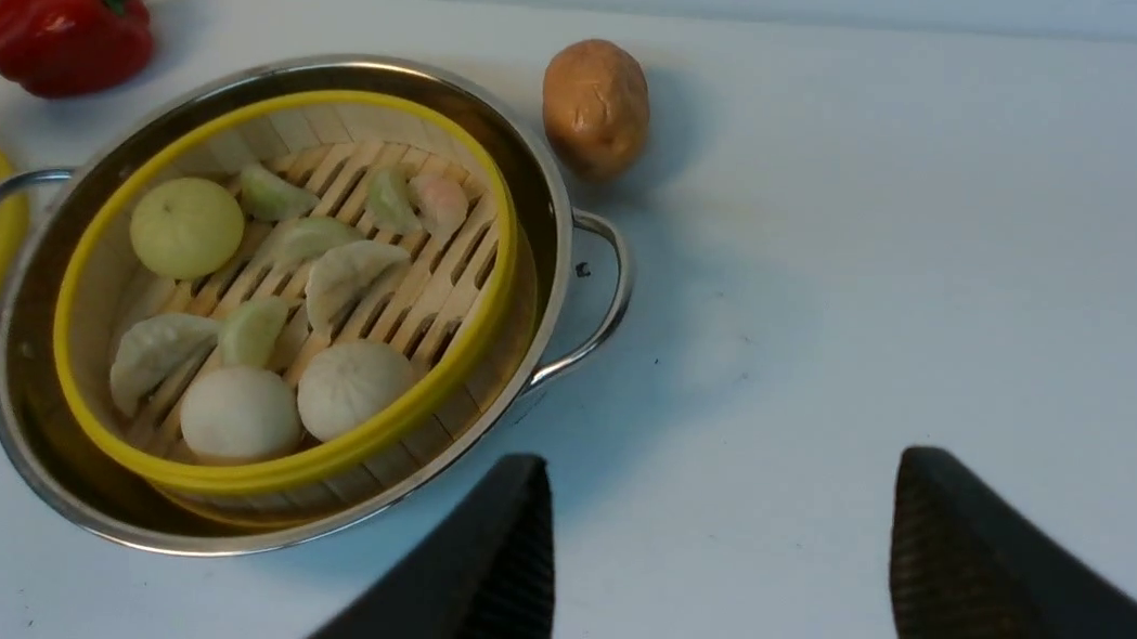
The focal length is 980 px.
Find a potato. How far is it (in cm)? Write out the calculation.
Pixel: (596, 82)
Edges: (596, 39), (596, 182)
Size in the image = 182 - 39 = 143 px
True size: about 8.2 cm
Depth = focal length * true size / size in the image = 980 * 8.2 / 143 = 56.2 cm
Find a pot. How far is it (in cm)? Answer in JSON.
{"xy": [100, 496], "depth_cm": 42.3}
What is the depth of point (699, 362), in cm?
51.9
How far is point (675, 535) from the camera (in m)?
0.472
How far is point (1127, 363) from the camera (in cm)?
50.6
